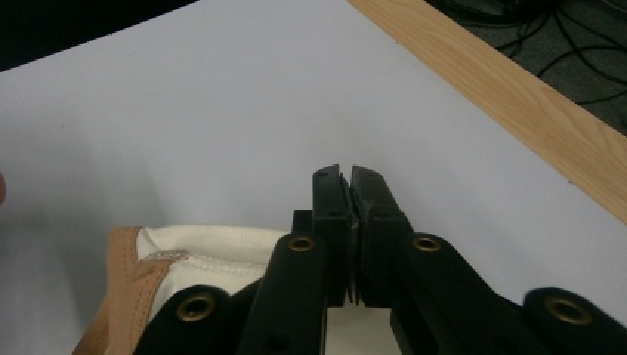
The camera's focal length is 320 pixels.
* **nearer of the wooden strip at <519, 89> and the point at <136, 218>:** The point at <136, 218>
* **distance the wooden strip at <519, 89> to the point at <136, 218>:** 0.37 m
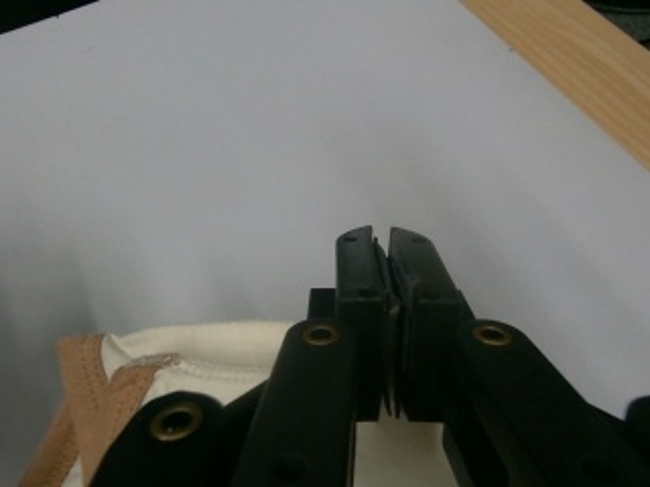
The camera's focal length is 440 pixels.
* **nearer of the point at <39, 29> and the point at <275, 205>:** The point at <275, 205>
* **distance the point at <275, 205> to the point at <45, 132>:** 0.15 m
